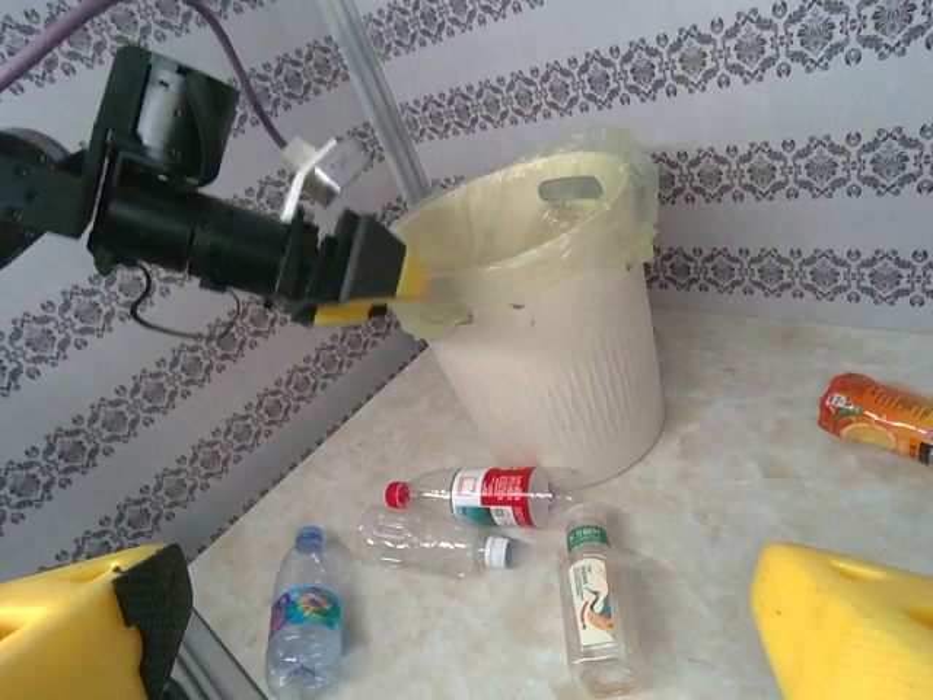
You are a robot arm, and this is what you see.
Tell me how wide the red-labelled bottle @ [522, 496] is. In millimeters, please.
about 60 millimeters
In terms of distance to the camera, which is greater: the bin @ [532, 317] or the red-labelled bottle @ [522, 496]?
the red-labelled bottle
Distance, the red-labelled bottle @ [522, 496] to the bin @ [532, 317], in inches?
about 7.7 inches
